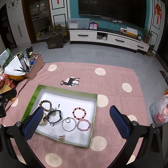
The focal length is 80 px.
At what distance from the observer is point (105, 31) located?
1380 mm

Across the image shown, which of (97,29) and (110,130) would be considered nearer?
(110,130)

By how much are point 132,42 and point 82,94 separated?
1886 mm

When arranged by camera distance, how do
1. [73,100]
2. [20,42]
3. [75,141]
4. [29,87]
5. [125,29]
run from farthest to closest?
[20,42], [125,29], [29,87], [73,100], [75,141]

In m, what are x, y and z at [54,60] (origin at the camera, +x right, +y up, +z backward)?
(-0.523, 0.421, -1.308)

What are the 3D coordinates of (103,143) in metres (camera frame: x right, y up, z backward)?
(0.084, -0.238, -0.251)

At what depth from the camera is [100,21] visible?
1.429 metres

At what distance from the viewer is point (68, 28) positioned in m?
1.442

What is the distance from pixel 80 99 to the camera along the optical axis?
36.4cm

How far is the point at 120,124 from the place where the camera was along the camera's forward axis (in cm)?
8.0

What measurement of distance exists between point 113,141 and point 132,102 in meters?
0.226

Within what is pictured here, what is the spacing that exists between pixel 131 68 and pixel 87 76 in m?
1.191

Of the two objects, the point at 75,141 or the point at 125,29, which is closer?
the point at 75,141

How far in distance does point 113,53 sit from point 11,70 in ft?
5.575

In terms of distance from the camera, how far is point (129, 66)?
128.1 cm

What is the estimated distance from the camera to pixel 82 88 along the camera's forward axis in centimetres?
41.7

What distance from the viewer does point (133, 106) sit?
350mm
